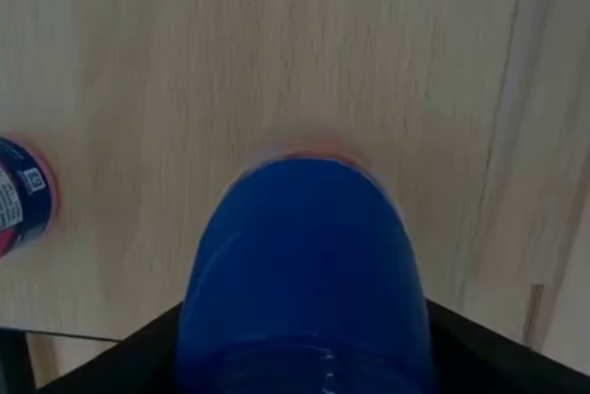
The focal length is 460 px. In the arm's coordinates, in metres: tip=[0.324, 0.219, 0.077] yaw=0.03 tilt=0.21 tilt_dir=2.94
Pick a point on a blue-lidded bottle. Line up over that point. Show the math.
Blue-lidded bottle: pixel (306, 370)
Spot straight below the gripper: (315, 318)
Error right in the image ≈ 0.003 m
Error up in the image ≈ 0.014 m (measured in the arm's xy plane; from this camera angle, the point appears below the landing spot)
Image right, in the arm's axes = (cos(yaw), sin(yaw)) = (cos(0.03), sin(0.03)) = (1.000, 0.030)
Image up, in the arm's axes = (-sin(yaw), cos(yaw)) = (-0.030, 1.000)
Move = error right × image right + error up × image up = 0.003 × (1.000, 0.030) + 0.014 × (-0.030, 1.000) = (0.003, 0.014) m
Goal = tip + move = (0.324, 0.219) + (0.003, 0.014) = (0.327, 0.233) m
Distance to move = √(0.003² + 0.014²) = 0.014 m
Lined up before moving (within 0.02 m)? 0.014 < 0.02, so yes
